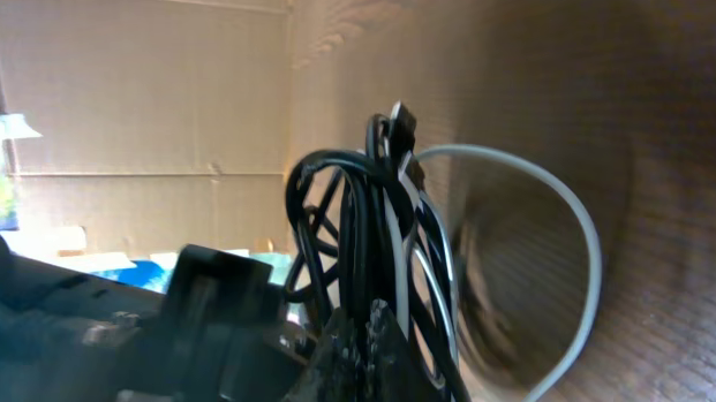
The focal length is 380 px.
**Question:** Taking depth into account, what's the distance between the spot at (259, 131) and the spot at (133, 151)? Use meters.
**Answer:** 0.288

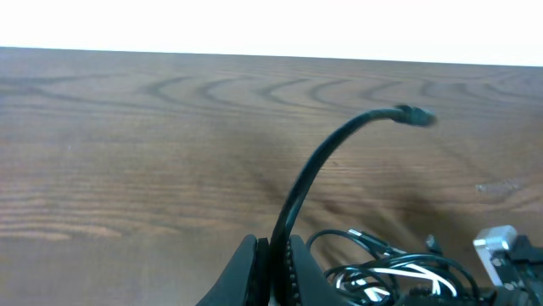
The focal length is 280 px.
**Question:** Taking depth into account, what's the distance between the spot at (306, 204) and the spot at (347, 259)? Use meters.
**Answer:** 0.093

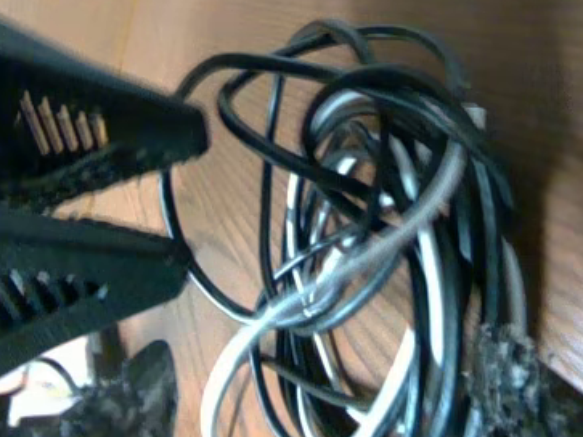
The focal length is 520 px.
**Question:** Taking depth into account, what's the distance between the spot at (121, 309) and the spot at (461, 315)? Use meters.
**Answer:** 0.074

